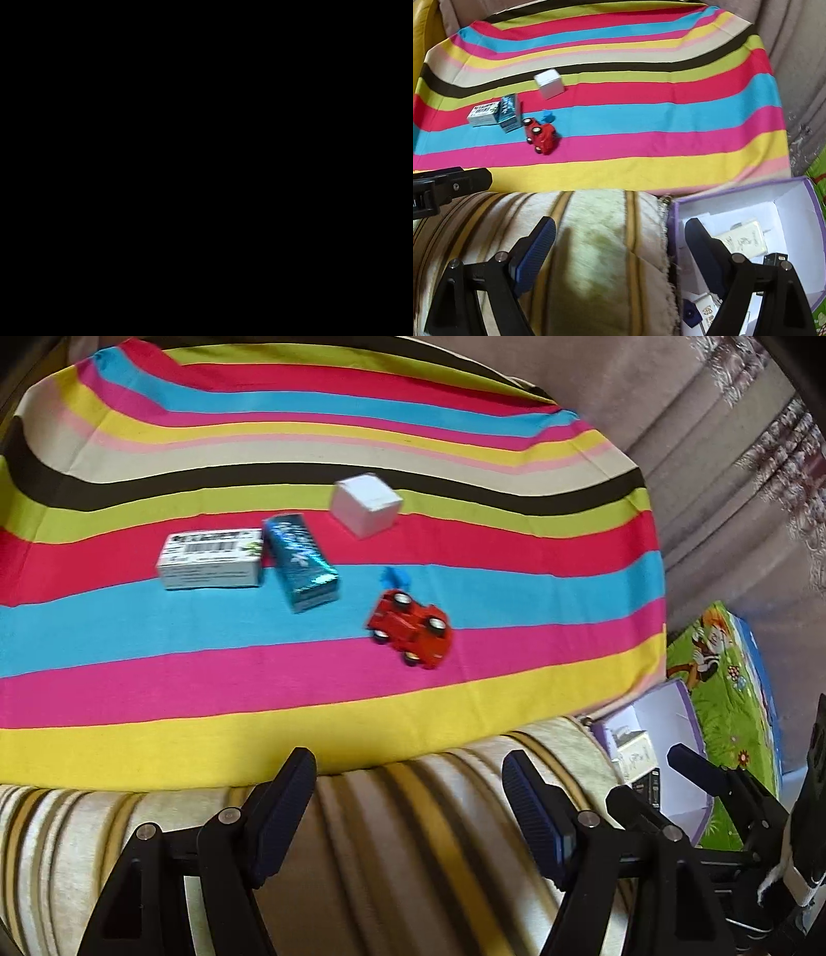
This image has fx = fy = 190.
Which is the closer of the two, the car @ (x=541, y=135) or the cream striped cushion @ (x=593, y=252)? The cream striped cushion
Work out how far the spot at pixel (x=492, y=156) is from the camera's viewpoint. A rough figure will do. Approximately 240 millimetres
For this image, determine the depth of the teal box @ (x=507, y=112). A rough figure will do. Approximately 248 millimetres
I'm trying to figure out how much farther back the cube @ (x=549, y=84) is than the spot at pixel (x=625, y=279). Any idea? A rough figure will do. Approximately 166 millimetres
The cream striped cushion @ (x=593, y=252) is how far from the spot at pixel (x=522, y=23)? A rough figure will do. Approximately 721 millimetres
